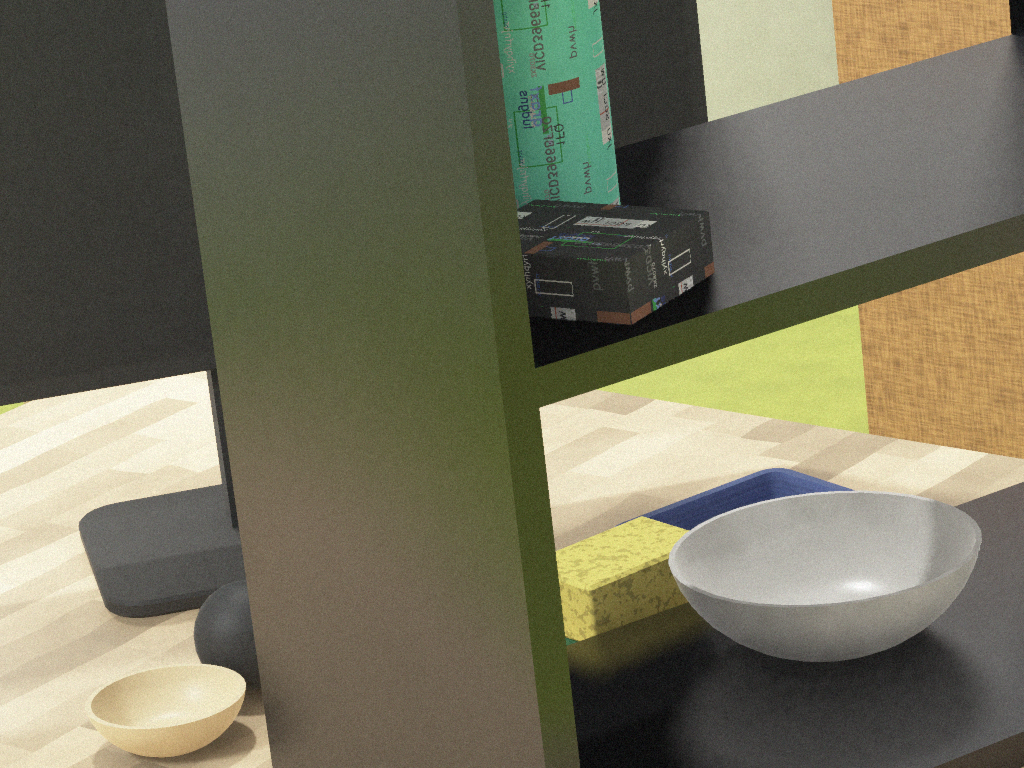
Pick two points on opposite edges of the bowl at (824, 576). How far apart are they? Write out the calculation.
Actual size ≈ 14.5 cm
Edges: (674, 576), (969, 576)
Size in the image = 969 − 674 = 295 px
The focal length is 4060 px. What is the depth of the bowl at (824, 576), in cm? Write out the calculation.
Depth = focal length × actual size / size in the image = 4060 × 14.5 / 295 = 199.6 cm
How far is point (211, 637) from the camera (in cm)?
207.7
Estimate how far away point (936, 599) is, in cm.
197.7
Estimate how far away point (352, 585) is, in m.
1.86
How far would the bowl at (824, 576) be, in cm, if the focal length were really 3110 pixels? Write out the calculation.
Depth = focal length × actual size / size in the image = 3110 × 14.5 / 295 = 152.9 cm
